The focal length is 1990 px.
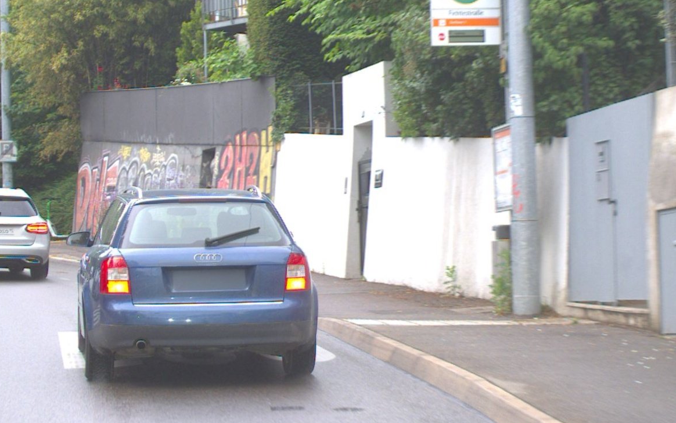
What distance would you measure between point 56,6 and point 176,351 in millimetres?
36326

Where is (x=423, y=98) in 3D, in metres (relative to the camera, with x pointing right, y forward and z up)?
(1.03, 24.02, 1.35)

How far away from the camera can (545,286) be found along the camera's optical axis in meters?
20.0

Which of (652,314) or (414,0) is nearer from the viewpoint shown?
(652,314)

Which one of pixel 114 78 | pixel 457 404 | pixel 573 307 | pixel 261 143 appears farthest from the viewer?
pixel 114 78

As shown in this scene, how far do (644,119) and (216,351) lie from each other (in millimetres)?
6006

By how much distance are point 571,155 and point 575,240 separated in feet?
3.19

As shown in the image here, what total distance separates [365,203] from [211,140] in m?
11.3

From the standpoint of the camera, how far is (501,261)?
75.3 feet

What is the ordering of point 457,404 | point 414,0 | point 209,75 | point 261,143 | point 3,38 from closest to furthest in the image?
1. point 457,404
2. point 414,0
3. point 261,143
4. point 209,75
5. point 3,38

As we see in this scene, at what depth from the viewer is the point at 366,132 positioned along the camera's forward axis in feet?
97.7

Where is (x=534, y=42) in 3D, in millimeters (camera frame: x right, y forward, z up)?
(1977, 20062, 1692)

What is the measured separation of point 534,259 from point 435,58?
4080 mm

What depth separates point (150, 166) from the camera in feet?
148

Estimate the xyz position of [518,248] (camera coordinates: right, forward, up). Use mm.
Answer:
(1879, 20727, -378)

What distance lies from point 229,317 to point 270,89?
72.6 feet

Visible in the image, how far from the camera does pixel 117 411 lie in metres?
12.9

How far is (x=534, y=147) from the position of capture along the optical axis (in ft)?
65.7

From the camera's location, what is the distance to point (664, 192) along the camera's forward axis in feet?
57.0

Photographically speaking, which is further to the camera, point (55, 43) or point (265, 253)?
point (55, 43)

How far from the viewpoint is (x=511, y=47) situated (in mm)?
20701

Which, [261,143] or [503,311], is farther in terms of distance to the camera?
[261,143]

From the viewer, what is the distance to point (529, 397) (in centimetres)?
1235
